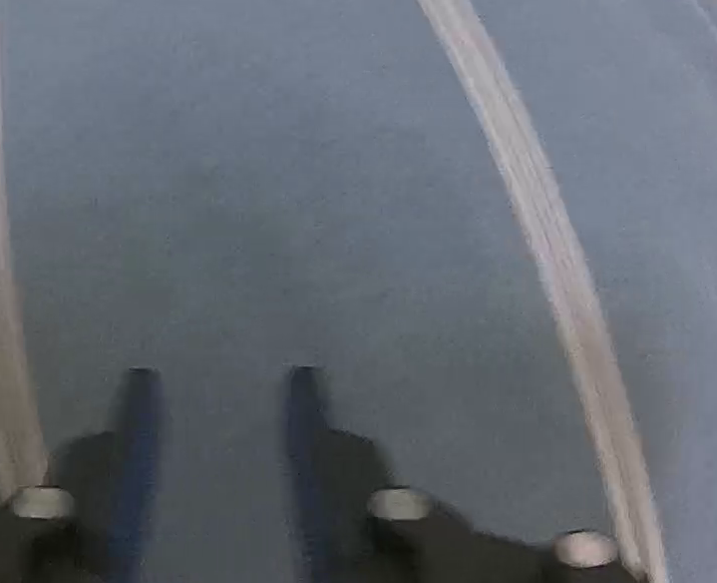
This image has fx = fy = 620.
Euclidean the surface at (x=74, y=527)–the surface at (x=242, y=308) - 12.2 cm
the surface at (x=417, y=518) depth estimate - 8.2 cm
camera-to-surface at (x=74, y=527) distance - 7.1 cm
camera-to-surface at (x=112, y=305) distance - 18.1 cm
